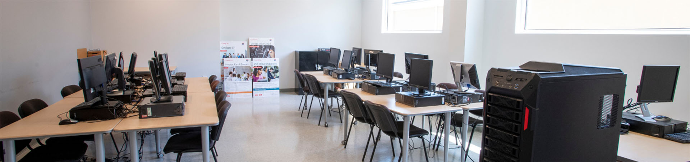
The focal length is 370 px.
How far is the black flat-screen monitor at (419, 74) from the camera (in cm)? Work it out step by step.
Edge pixels: (421, 58), (421, 95)
True size: about 37.9 cm
Size in the image = 95 - 58 = 37 px
Depth = focal length * true size / size in the image = 370 * 37.9 / 37 = 379.0 cm
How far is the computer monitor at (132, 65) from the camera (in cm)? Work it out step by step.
Edge pixels: (134, 52), (130, 79)
True size: about 37.6 cm
Size in the image = sqrt((134 - 130)^2 + (79 - 52)^2) = 27 px
Depth = focal length * true size / size in the image = 370 * 37.6 / 27 = 515.3 cm
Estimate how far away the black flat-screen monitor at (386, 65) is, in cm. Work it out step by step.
Edge pixels: (389, 53), (386, 82)
True size: about 36.9 cm
Size in the image = sqrt((389 - 386)^2 + (82 - 53)^2) = 29 px
Depth = focal length * true size / size in the image = 370 * 36.9 / 29 = 470.8 cm
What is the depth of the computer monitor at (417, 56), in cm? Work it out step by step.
Edge pixels: (404, 58), (428, 58)
True size: about 32.1 cm
Size in the image = 428 - 404 = 24 px
Depth = focal length * true size / size in the image = 370 * 32.1 / 24 = 494.9 cm
